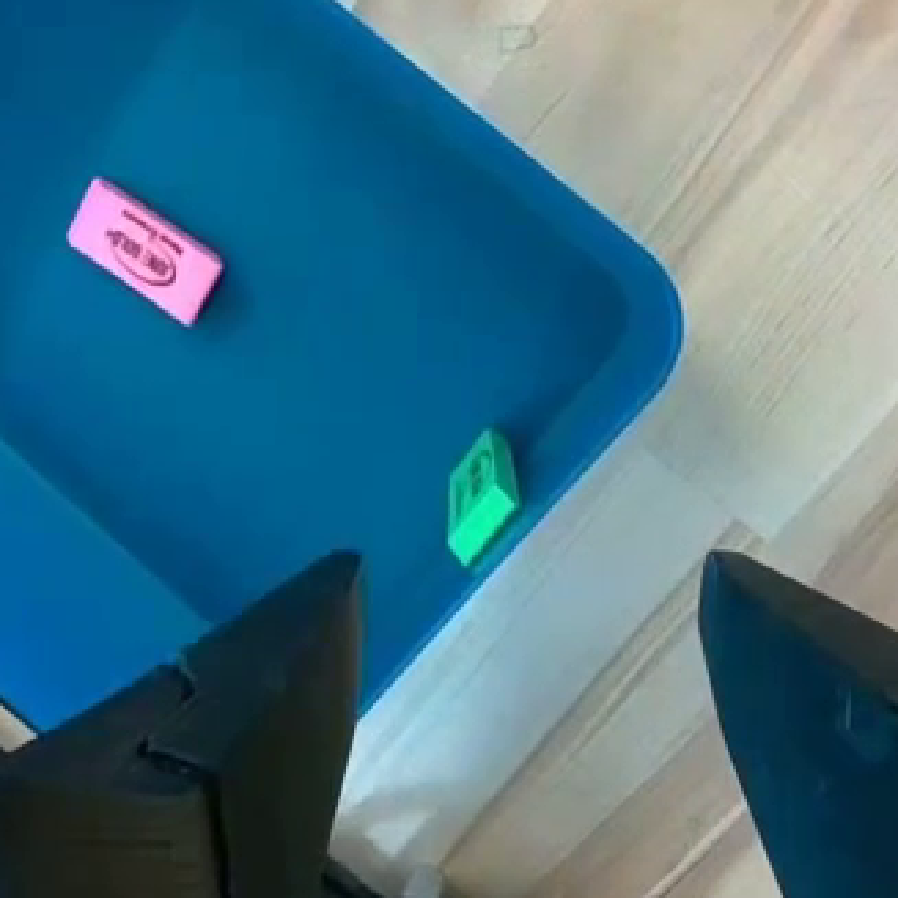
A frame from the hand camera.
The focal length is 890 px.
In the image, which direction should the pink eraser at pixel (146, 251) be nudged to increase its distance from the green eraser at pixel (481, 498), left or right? left
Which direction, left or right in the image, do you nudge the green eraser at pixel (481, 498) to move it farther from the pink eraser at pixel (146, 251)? right
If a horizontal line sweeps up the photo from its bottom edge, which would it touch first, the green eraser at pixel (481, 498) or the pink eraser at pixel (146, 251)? the green eraser
